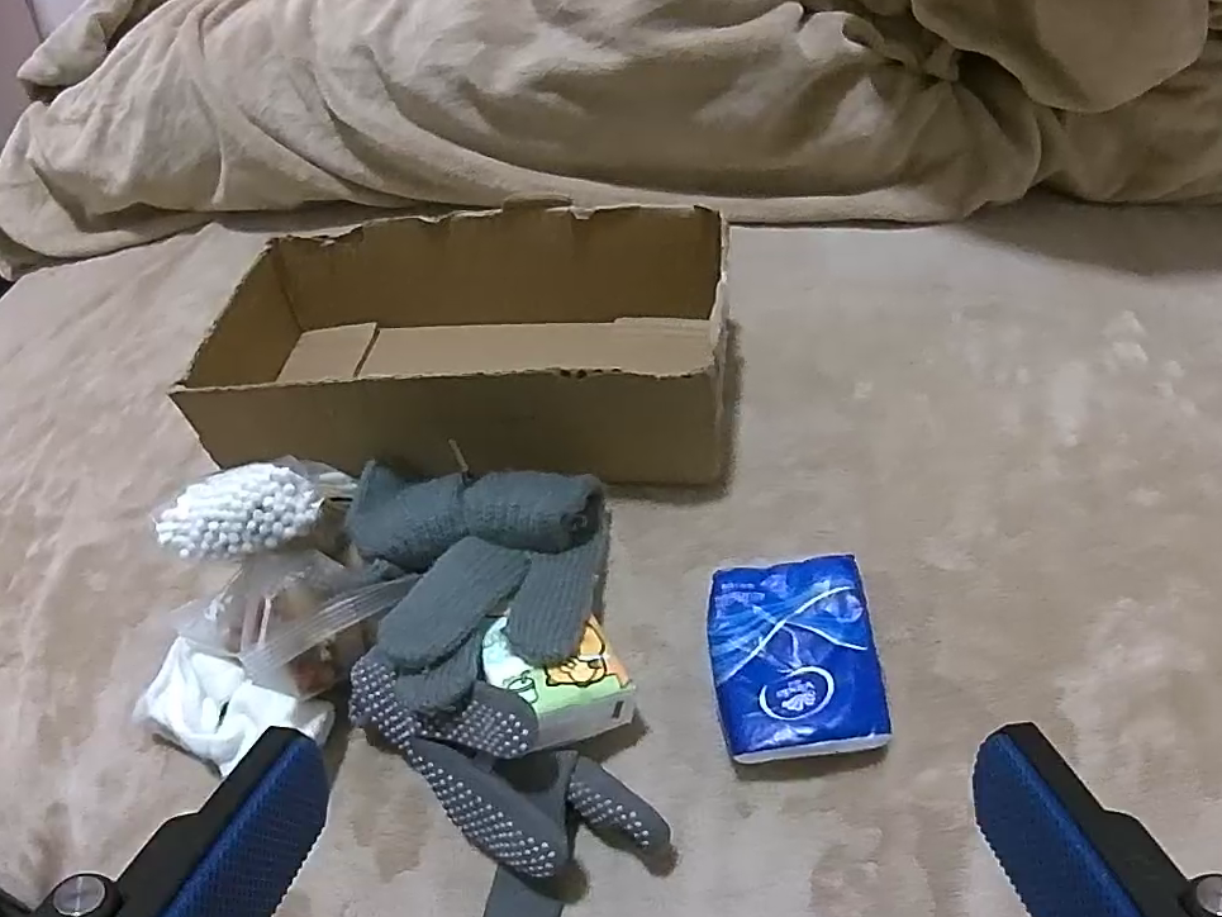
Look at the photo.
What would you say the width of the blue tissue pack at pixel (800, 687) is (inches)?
2.2
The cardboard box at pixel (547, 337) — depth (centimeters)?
40.0
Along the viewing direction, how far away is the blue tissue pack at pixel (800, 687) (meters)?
0.256
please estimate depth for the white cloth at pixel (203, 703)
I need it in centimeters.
25.8
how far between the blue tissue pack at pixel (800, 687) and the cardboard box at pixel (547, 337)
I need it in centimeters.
23.2
